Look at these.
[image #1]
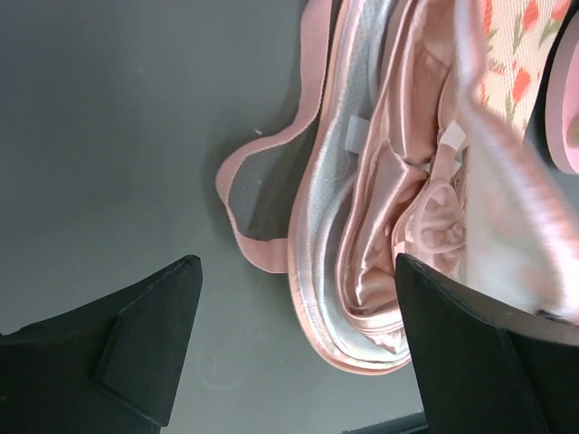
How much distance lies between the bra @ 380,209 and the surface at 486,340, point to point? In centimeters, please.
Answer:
13.1 centimetres.
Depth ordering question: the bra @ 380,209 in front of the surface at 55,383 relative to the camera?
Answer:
No.
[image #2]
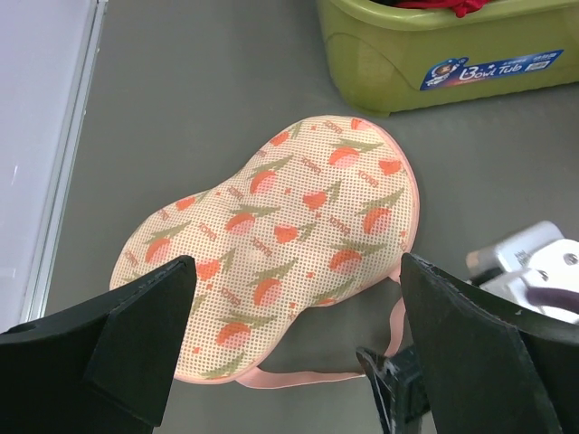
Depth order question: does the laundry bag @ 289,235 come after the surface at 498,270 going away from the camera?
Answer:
Yes.
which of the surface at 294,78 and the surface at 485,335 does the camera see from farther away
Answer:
The surface at 294,78.
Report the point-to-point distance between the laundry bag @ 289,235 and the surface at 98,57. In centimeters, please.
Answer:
37.6 centimetres.
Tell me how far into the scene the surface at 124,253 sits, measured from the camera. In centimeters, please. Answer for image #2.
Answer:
34.9 centimetres.
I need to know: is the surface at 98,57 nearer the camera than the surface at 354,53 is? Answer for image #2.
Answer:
No.
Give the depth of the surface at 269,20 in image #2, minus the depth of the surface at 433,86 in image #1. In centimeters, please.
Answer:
25.0 centimetres.
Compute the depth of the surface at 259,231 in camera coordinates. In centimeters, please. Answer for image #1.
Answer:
21.5 centimetres.
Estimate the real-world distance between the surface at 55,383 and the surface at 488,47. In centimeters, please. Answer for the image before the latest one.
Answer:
25.7 centimetres.
